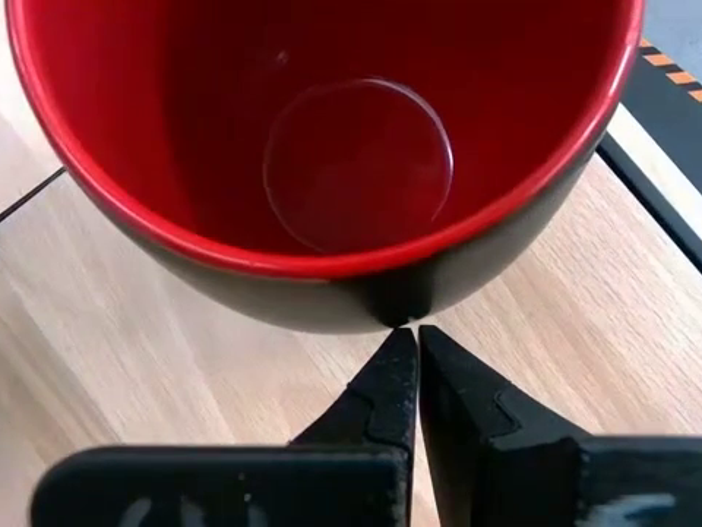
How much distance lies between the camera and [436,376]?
3.12 inches

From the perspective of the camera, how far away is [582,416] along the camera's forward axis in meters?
0.156

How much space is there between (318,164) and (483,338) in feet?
0.262

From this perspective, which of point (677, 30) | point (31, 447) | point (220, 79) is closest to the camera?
point (220, 79)

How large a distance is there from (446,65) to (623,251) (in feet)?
0.293

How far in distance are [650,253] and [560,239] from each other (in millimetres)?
31

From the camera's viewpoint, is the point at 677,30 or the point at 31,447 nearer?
the point at 31,447

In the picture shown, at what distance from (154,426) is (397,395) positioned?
127 millimetres

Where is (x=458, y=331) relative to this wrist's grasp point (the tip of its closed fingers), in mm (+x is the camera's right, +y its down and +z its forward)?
(22, 4, 52)

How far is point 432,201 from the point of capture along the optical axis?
0.457 feet

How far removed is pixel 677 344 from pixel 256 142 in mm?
153

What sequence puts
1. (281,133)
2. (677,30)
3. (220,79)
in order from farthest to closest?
(677,30)
(281,133)
(220,79)

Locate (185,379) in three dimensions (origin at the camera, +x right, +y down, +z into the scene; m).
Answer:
(-0.057, 0.040, 0.166)

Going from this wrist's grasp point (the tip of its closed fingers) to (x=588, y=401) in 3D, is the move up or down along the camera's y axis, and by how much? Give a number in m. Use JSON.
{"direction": "down", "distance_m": 0.028}

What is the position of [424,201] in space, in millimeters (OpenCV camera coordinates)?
(22, -18, 140)

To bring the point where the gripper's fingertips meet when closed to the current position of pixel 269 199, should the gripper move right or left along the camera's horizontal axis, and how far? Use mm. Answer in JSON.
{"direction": "left", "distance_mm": 39}

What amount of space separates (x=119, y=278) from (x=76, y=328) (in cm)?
2.3

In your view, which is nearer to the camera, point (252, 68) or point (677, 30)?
point (252, 68)

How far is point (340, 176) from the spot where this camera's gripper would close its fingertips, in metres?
0.061

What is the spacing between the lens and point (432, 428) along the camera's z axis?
0.084m

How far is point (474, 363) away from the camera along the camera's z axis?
0.082 meters

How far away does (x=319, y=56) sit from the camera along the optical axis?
139 mm

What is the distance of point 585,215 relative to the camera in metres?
0.161

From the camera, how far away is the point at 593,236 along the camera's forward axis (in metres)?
0.160

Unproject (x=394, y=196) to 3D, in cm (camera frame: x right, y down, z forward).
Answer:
(1.3, -2.0, 14.2)

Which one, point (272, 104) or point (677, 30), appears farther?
point (677, 30)

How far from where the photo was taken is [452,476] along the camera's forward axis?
7.3cm
